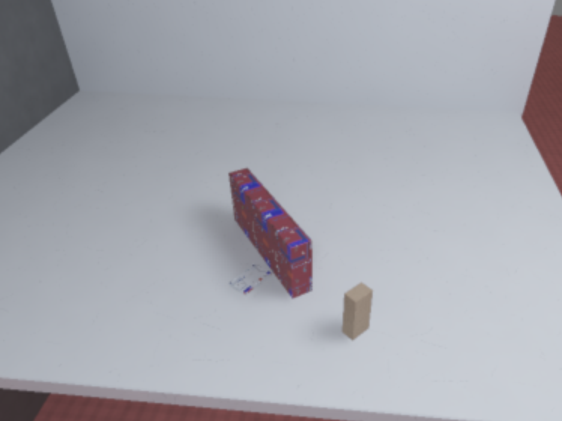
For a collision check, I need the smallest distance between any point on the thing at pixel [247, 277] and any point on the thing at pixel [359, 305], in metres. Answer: 0.164
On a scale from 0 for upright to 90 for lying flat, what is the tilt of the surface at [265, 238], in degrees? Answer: 0
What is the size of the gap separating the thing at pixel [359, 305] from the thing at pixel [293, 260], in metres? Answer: 0.092
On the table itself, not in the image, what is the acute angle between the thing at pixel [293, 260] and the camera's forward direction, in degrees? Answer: 25
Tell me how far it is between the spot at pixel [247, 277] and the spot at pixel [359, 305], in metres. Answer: 0.218
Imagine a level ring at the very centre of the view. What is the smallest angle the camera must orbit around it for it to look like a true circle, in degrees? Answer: 54
